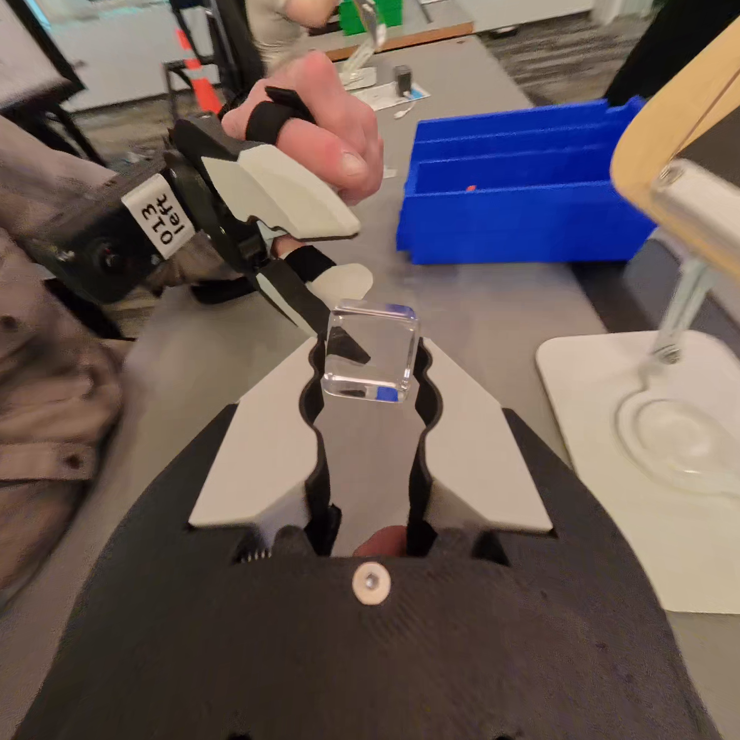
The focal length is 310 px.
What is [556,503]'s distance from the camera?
0.217ft

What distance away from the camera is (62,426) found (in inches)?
11.43

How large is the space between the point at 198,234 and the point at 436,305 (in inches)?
11.33

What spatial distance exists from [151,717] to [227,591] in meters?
0.014

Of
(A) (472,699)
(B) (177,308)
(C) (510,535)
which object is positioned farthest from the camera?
(B) (177,308)

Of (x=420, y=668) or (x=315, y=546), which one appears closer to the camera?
(x=420, y=668)

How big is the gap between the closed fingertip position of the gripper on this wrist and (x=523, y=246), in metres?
0.322

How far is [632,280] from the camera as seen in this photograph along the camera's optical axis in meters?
0.360

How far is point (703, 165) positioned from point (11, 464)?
0.511 meters

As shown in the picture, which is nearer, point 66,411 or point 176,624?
point 176,624

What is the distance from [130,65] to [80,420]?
5.277 m

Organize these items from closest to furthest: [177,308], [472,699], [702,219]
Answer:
[472,699] < [702,219] < [177,308]

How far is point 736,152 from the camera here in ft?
0.521

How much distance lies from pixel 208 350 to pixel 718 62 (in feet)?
1.583

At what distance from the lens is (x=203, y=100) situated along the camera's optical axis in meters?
2.725

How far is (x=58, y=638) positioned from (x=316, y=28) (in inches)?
88.48

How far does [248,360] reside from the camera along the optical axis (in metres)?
0.374

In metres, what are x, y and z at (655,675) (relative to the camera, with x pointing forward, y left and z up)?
(0.044, -0.040, -0.043)

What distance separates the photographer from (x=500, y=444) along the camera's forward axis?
0.080 m

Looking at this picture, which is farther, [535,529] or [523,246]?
[523,246]

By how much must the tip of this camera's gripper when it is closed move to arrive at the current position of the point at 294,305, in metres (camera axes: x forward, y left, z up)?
(0.031, 0.045, 0.023)

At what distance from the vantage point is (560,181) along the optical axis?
1.584ft

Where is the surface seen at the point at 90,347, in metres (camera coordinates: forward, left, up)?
(0.360, 0.324, 0.026)

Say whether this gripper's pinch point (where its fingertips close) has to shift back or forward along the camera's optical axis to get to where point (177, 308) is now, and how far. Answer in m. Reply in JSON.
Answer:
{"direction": "forward", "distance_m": 0.296}

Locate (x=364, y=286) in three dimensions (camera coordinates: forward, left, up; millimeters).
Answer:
(204, 3, 55)

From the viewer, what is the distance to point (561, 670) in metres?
0.041

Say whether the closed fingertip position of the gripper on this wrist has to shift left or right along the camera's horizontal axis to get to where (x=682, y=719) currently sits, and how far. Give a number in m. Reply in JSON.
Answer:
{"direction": "right", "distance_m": 0.040}
